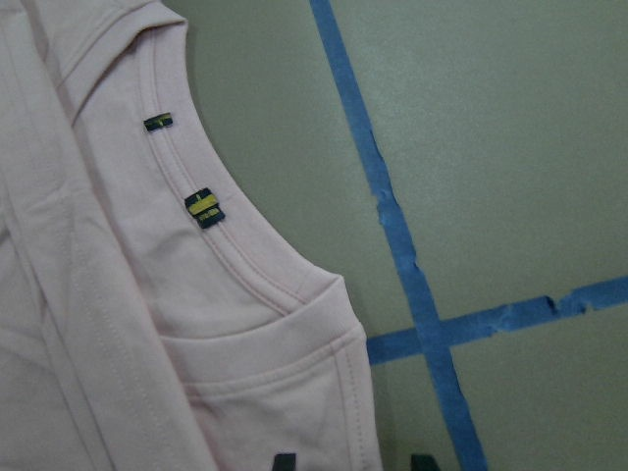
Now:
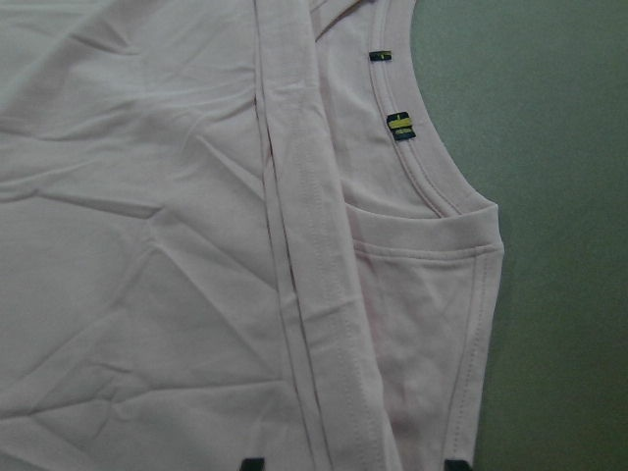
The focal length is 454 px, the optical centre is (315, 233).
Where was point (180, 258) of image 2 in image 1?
out of view
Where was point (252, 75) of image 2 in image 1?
out of view
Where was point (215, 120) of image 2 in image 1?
out of view
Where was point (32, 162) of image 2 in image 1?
out of view
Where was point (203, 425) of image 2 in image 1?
out of view
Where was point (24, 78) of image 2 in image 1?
out of view
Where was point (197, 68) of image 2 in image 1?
out of view
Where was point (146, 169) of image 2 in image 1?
out of view
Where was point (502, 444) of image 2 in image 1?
out of view
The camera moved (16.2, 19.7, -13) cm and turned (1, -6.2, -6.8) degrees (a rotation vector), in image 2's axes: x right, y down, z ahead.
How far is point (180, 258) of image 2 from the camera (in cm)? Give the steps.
Match in image 1: out of view, so can't triangulate
Depth by eye ≈ 22.1 cm
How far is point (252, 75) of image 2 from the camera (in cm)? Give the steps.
Match in image 1: out of view, so can't triangulate
Depth by eye ≈ 26.0 cm
